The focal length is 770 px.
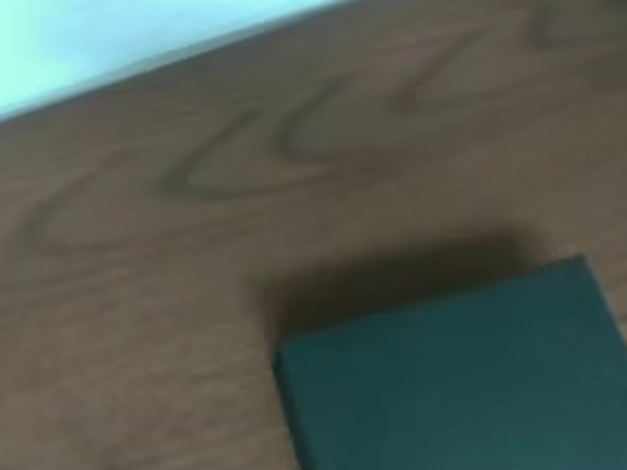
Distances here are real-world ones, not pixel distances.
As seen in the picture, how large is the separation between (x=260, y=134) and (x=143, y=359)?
0.20 m

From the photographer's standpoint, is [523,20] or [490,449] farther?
[523,20]

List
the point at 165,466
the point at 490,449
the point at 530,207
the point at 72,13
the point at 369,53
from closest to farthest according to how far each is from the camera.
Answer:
the point at 490,449 < the point at 165,466 < the point at 72,13 < the point at 530,207 < the point at 369,53

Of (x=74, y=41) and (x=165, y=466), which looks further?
(x=74, y=41)

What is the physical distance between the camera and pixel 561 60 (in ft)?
2.16

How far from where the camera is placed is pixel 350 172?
60.2 cm

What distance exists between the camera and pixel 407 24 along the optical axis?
661mm

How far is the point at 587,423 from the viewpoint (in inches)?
17.96

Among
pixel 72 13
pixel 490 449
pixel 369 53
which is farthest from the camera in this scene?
pixel 369 53

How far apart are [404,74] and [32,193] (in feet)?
1.03

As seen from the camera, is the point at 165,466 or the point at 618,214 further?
the point at 618,214

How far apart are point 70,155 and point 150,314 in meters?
0.15

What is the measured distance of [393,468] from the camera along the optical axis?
0.44 meters

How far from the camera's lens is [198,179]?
0.59 metres

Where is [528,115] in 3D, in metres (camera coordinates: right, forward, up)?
(0.173, 0.635, 0.098)

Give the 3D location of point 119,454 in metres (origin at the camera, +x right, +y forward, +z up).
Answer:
(-0.129, 0.508, -0.145)

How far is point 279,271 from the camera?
0.57 metres

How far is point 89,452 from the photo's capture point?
0.51 m

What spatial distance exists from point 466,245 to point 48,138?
13.10 inches

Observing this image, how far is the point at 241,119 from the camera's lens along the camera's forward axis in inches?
24.12

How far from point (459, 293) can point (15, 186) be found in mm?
338

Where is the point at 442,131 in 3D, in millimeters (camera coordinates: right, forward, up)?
(102, 623, 83)

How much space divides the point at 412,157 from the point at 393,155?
0.01 metres
